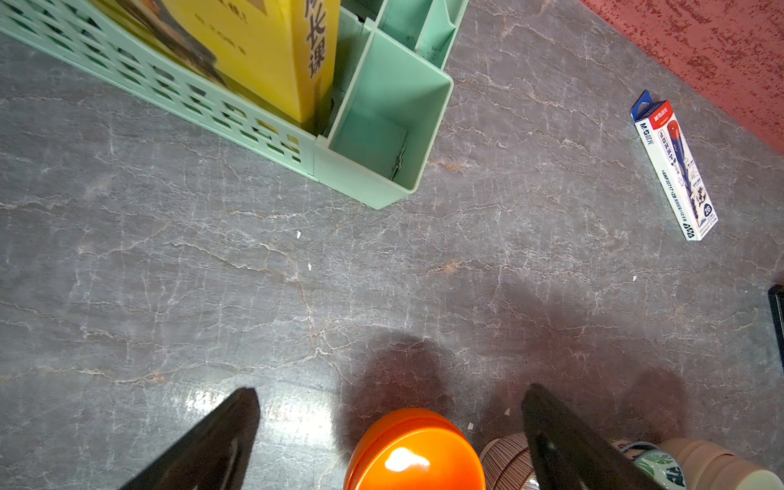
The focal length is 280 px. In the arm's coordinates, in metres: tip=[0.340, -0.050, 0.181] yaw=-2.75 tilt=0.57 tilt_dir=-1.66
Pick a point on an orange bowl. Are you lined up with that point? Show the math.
Orange bowl: pixel (412, 451)
Where the gripper would land: (338, 307)
Offset right in the image ~ 0.060 m
Offset up in the image ~ -0.115 m
Image right, in the arm's axes = (cos(yaw), sin(yaw)) = (cos(-2.75), sin(-2.75)) = (-0.924, -0.382)
Image up, in the arm's axes = (-sin(yaw), cos(yaw)) = (0.382, -0.924)
Move = offset right * image right + offset up * image up = 0.060 * (-0.924, -0.382) + (-0.115) * (0.382, -0.924) = (-0.099, 0.083) m
Goal = tip + move = (0.340, -0.050) + (-0.099, 0.083) = (0.241, 0.033) m
Length of the move = sqrt((-0.099)**2 + 0.083**2) = 0.129 m
Lined up (within 0.02 m)? 0.129 >= 0.02, so no
